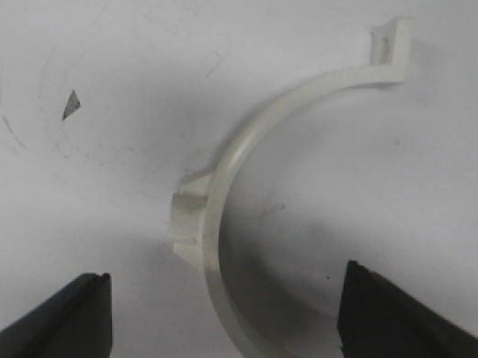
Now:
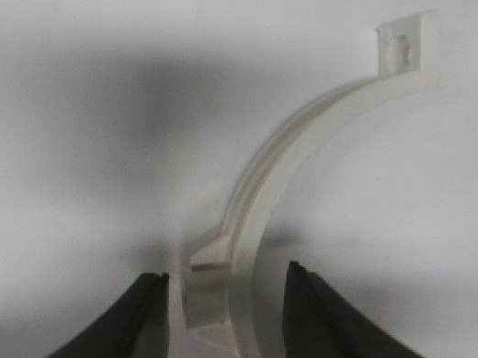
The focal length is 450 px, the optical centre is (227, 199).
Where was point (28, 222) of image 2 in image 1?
out of view
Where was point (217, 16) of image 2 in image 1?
out of view
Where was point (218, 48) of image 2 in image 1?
out of view
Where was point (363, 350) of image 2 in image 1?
on the gripper
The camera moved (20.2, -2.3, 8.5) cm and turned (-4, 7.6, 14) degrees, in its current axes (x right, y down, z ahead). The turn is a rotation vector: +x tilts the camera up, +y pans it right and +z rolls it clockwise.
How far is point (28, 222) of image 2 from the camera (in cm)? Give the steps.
In image 1: out of view, so can't triangulate
Depth ≈ 12.7 cm
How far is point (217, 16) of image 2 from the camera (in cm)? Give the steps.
In image 1: out of view, so can't triangulate
Depth ≈ 13.0 cm
